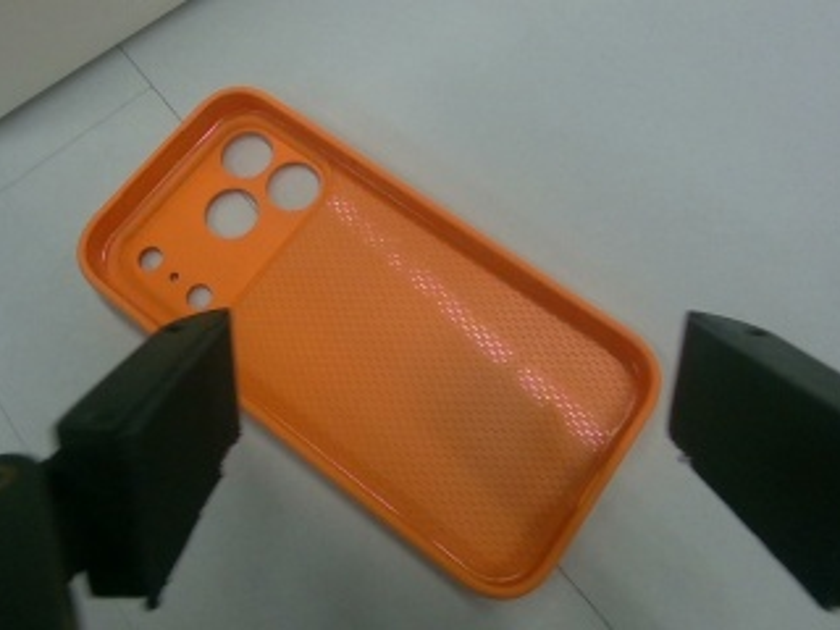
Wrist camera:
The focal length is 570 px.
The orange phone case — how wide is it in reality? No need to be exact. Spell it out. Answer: seventy-seven millimetres
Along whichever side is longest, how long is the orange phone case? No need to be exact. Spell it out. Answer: one hundred fifty-six millimetres
